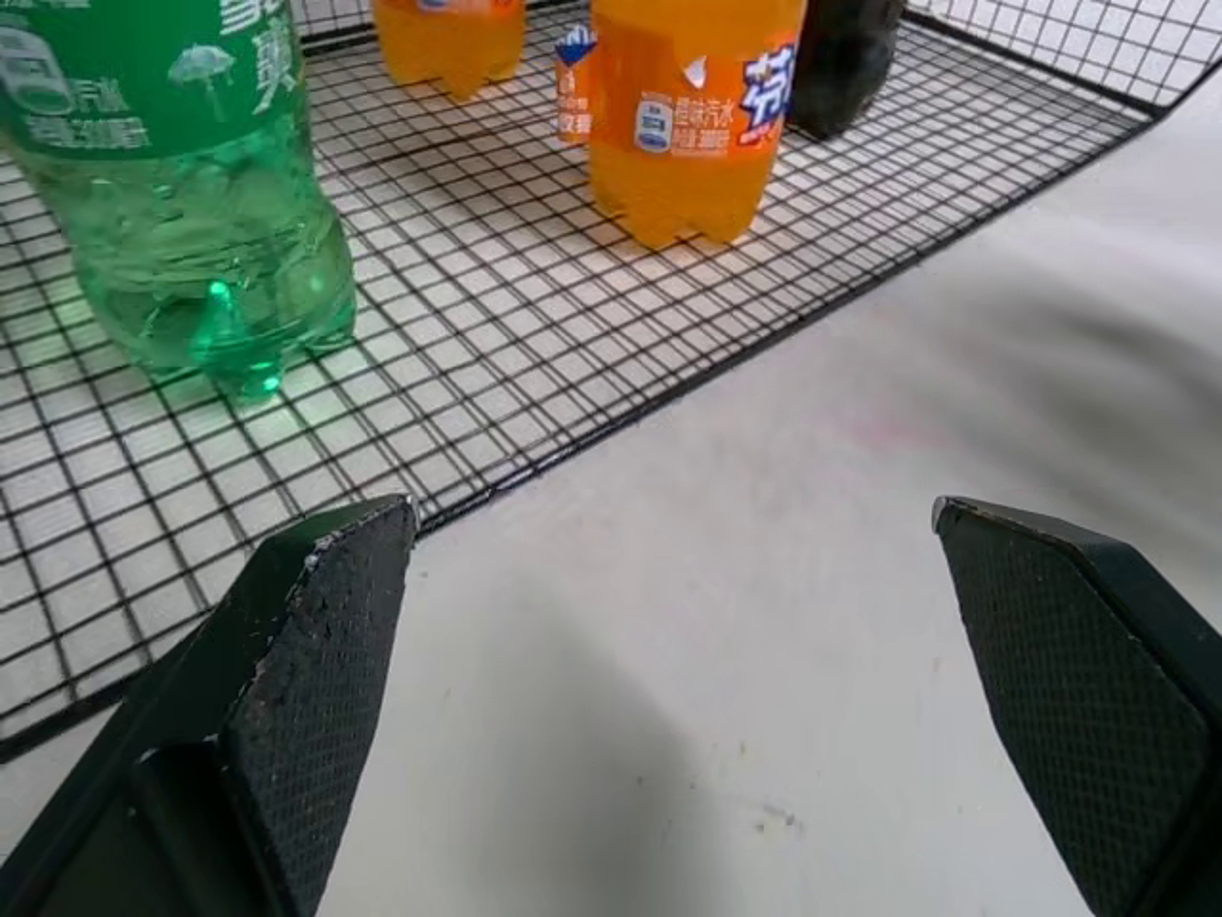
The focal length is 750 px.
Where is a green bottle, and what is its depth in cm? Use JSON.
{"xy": [155, 115], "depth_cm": 13.6}
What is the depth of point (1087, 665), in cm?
7.0
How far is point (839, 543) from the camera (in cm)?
17.0
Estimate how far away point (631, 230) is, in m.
0.25
